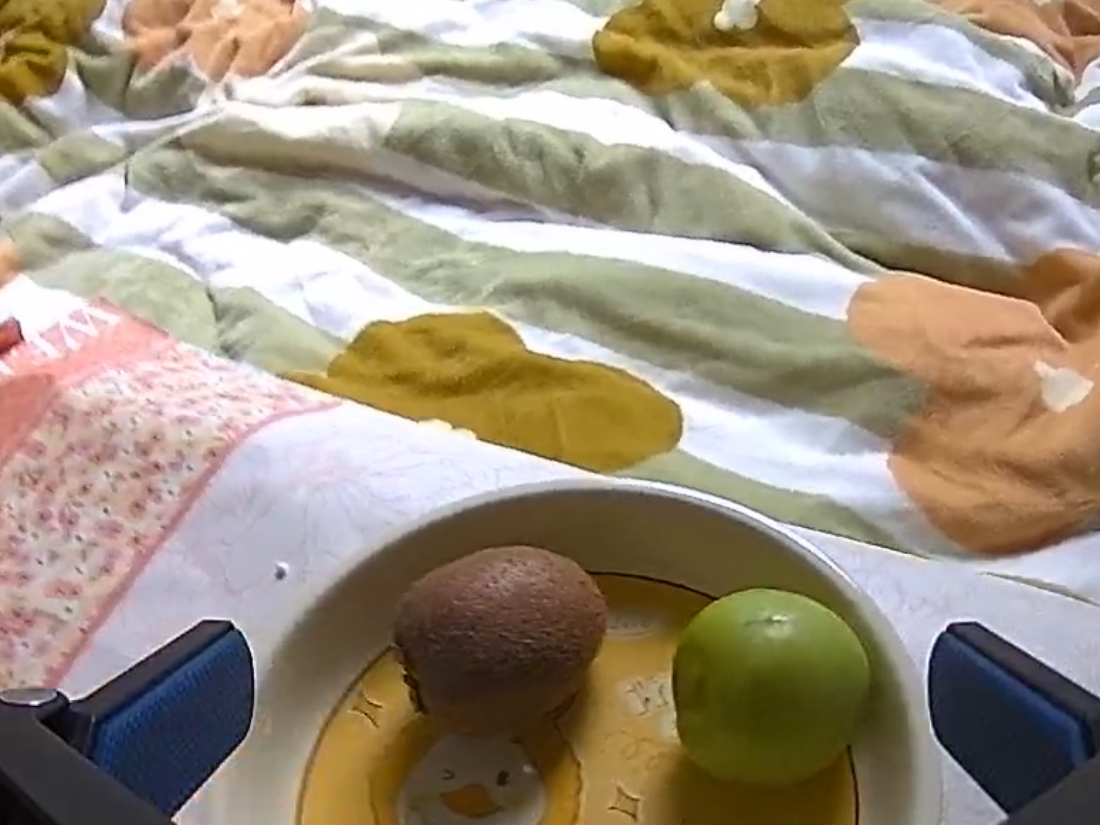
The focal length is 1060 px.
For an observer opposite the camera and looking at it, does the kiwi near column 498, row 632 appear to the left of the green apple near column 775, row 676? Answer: no
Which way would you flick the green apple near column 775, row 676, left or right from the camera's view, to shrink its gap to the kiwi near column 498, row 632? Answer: left
